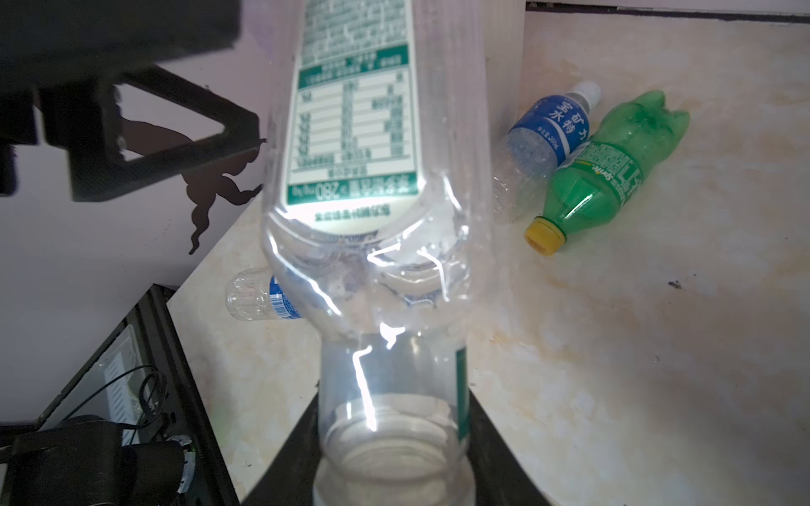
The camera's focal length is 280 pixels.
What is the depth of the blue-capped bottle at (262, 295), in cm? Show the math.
True size ≈ 5.8 cm
Opposite edges: (261, 268), (263, 319)
Size in pixels = √((263 − 261)² + (319 − 268)²) = 51 px
Distance from the camera = focal length × true size / size in pixels = 280 × 5.8 / 51 = 31.8 cm
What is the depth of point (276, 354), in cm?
35.4
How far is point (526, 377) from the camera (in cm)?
24.5
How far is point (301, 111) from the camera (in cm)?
6.4
